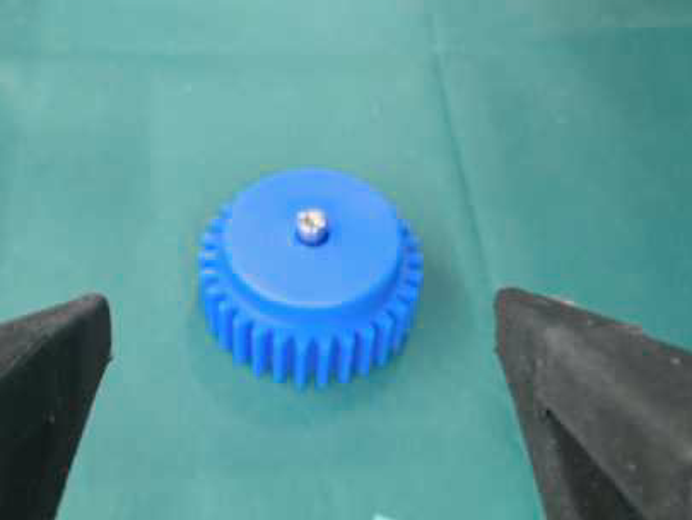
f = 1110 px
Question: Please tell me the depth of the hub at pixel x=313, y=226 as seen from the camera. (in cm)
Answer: 43

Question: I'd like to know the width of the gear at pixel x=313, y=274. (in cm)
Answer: 9

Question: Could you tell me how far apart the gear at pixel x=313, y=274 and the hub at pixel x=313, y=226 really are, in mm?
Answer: 20

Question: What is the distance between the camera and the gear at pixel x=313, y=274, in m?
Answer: 0.42

